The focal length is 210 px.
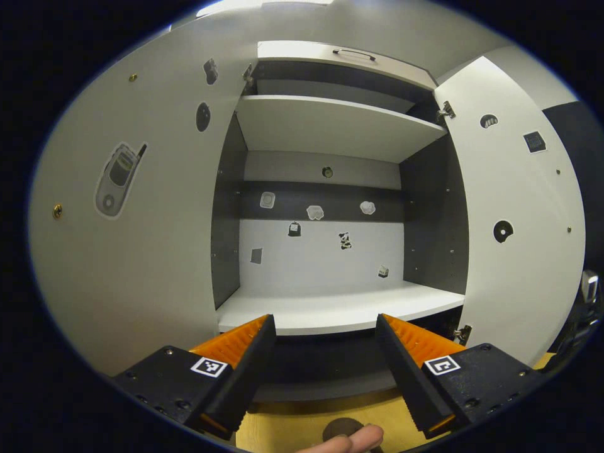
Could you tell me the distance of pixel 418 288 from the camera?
431mm

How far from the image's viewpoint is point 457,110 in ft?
0.899

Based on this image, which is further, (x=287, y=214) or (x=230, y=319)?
(x=287, y=214)

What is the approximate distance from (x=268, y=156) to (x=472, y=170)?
0.517 m

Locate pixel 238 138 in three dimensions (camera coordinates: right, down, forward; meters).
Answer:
(-0.153, -0.229, 0.409)

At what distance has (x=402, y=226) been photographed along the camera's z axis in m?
0.556

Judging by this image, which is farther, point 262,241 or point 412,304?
point 262,241

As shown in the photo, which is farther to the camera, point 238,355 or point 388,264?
point 388,264

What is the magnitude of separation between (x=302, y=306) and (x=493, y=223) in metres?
0.404

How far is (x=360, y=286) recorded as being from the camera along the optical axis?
523mm

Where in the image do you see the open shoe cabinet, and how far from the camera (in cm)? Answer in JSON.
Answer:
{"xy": [324, 189], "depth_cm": 54.5}

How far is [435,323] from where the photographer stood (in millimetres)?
338

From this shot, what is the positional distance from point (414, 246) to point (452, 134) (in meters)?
0.359

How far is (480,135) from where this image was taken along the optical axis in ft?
0.759

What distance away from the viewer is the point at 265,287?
0.513 m

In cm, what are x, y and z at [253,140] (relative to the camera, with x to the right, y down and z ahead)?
(-13.6, -25.9, 48.3)

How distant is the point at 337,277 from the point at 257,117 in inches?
19.62

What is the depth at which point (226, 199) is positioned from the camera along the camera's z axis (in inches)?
15.34
